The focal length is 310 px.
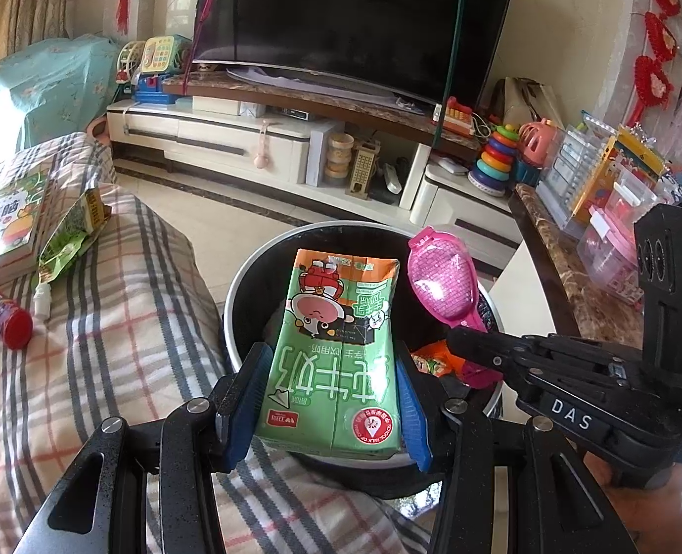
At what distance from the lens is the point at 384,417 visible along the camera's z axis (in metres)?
0.093

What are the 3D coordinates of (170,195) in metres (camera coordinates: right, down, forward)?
(-0.719, -0.347, 1.119)

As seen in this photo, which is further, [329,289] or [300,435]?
[329,289]

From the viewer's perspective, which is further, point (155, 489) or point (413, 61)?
point (413, 61)

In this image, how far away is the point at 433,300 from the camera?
0.608 feet

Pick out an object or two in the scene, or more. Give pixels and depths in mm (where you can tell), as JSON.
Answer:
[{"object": "small white bottle", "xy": [42, 300]}, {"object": "green milk carton", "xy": [336, 352], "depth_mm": 109}]

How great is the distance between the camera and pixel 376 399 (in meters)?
0.097

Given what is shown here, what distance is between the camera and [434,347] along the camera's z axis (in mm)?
239

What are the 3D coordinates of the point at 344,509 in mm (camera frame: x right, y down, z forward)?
(4, 128, 133)

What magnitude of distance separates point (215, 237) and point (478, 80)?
1.083 m

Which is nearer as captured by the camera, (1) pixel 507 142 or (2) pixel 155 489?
(2) pixel 155 489

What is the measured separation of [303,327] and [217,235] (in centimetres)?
99.9

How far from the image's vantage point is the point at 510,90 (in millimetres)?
871

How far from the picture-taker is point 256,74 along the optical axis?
39.65 inches

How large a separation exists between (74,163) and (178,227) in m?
0.730

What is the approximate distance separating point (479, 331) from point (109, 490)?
0.600 feet

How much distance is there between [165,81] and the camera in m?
0.960

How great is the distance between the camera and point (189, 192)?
45.32 inches
